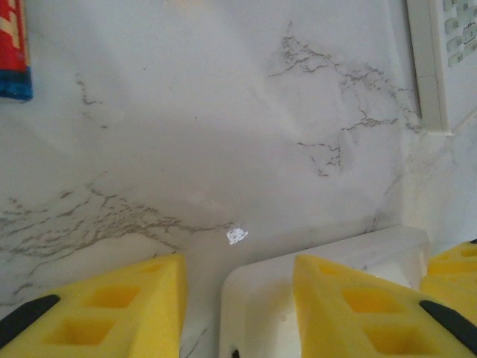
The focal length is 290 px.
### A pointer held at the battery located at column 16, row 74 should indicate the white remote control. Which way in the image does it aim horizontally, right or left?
right

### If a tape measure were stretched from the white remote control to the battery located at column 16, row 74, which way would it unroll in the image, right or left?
left

